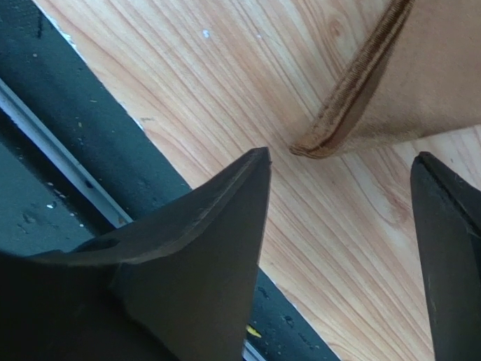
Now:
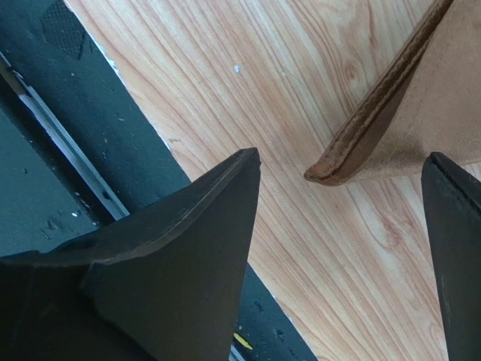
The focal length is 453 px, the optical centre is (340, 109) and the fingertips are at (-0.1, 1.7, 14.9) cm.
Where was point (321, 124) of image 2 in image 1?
[307, 90]
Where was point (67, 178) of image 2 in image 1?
[38, 167]
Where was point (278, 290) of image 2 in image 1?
[278, 275]
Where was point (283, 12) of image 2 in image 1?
out of view
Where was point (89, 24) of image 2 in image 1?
out of view
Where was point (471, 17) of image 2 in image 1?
out of view
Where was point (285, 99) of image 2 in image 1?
[263, 64]
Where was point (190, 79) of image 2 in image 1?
[156, 49]
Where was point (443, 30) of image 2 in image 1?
out of view
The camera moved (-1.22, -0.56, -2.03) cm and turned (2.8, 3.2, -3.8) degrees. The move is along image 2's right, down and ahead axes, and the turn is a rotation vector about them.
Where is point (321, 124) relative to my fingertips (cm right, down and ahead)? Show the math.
In image 1: (307, 90)
Lens distortion: small
With the camera's turn undone = (307, 90) rotated by (-2.8, -3.2, 3.8) degrees = (282, 109)
Parallax in x = 282 - 321 = -39 px
Pixels from centre = 282 - 340 = -58 px
Depth = (focal length * move right - pixels from centre * move ahead) / parallax = (453 * (-1.22) - (-58) * (-2.03)) / (-39) = (-552.66 - 117.74) / (-39) = -670.4 / (-39) = 17.2 cm
Right of the camera = (x - centre x) * depth / focal length = (321 - 340) * 17.2 / 453 = -0.7 cm
Down from the camera = (y - centre y) * depth / focal length = (124 - 109) * 17.2 / 453 = 0.6 cm
Offset = (right, down, depth) - fingertips = (-0.7, 0.6, 17.2) - (-0.1, 1.7, 14.9) = (-0.6, -1.1, 2.3) cm
Would the fingertips close on that exact spot? no
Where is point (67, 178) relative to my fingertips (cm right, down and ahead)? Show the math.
In image 1: (38, 167)
Lens distortion: small
With the camera's turn undone = (38, 167) rotated by (-2.8, -3.2, 3.8) degrees = (-6, 170)
Parallax in x = -6 - 67 = -73 px
Pixels from centre = -6 - 340 = -346 px
Depth = (focal length * move right - pixels from centre * move ahead) / parallax = (453 * (-1.22) - (-346) * (-2.03)) / (-73) = (-552.66 - 702.38) / (-73) = -1255.04 / (-73) = 17.2 cm
Right of the camera = (x - centre x) * depth / focal length = (67 - 340) * 17.2 / 453 = -10.4 cm
Down from the camera = (y - centre y) * depth / focal length = (178 - 109) * 17.2 / 453 = 2.6 cm
Offset = (right, down, depth) - fingertips = (-10.4, 2.6, 17.2) - (-0.1, 1.7, 14.9) = (-10.3, 0.9, 2.3) cm
Would the fingertips close on that exact spot? no
